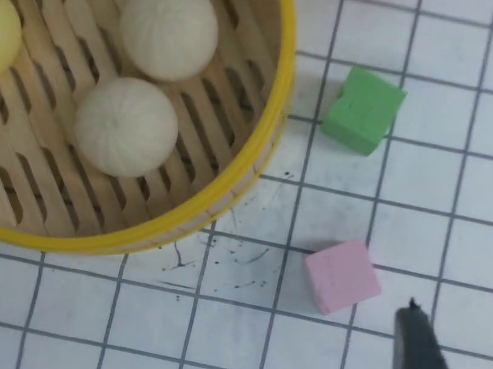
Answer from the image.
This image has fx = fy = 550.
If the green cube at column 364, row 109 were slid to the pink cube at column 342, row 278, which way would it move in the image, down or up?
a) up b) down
b)
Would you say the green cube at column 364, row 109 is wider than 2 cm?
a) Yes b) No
a)
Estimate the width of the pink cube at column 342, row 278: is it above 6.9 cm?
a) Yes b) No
b)
